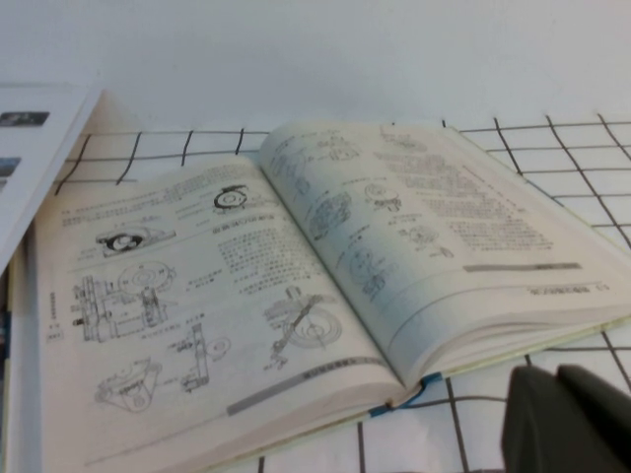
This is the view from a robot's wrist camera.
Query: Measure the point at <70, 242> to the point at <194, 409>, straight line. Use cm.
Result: 18.1 cm
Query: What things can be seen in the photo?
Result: An open book, part of a white object, and a dark gripper tip
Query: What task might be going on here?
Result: It isn't clear, but the gripper may be about to turn a page or close something.
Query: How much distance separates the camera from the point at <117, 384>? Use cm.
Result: 31.6 cm
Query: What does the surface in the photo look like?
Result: It is a white surface with a grid of dark lines.
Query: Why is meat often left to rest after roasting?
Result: Resting lets the juices settle, so less runs out when it is cut.
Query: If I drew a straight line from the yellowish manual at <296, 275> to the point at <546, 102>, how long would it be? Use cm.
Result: 34.4 cm
